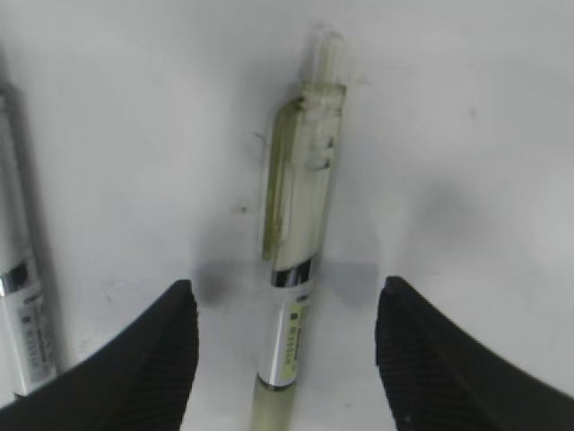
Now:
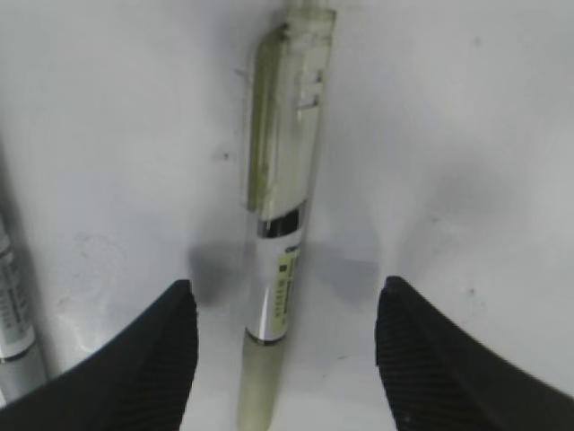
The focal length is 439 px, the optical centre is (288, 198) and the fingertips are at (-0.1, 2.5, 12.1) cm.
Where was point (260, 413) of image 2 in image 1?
out of view
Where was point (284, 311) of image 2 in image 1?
[295, 357]
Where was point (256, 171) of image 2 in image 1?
[272, 224]
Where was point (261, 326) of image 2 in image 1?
[272, 372]
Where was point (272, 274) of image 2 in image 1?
[283, 322]
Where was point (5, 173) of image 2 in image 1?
[42, 221]
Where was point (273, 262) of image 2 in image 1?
[285, 310]
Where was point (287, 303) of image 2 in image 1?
[297, 349]
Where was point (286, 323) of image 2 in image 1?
[296, 368]
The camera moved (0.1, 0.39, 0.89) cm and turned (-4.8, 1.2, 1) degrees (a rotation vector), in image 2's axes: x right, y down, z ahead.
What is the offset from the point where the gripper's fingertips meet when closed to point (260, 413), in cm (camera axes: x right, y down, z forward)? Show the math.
Same point in image 1: out of view, so can't triangulate
Estimated depth: about 13.5 cm
Right of the camera = (x - centre x) * depth / focal length = (260 - 288) * 13.5 / 439 = -0.9 cm
Down from the camera = (y - centre y) * depth / focal length = (413 - 198) * 13.5 / 439 = 6.6 cm
Offset = (right, down, depth) - fingertips = (-0.9, 6.6, 13.5) - (-0.1, 2.5, 12.1) = (-0.8, 4.1, 1.4) cm
If I closed now, would that point be between the fingertips? no
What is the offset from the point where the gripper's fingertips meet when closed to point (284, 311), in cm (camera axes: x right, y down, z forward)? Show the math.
Same point in image 1: (295, 357)
Lens distortion: small
Without the rotation = (295, 357) rotated by (4.8, -1.2, -1) degrees = (288, 316)
Shift in y = 316 - 311 = 5 px, too small to triangulate
Estimated depth: about 11.9 cm
Right of the camera = (x - centre x) * depth / focal length = (284 - 288) * 11.9 / 439 = -0.1 cm
Down from the camera = (y - centre y) * depth / focal length = (311 - 198) * 11.9 / 439 = 3.1 cm
Offset = (right, down, depth) - fingertips = (-0.1, 3.1, 11.9) - (-0.1, 2.5, 12.1) = (0.0, 0.6, -0.2) cm
If I closed now, would that point be between the fingertips? yes
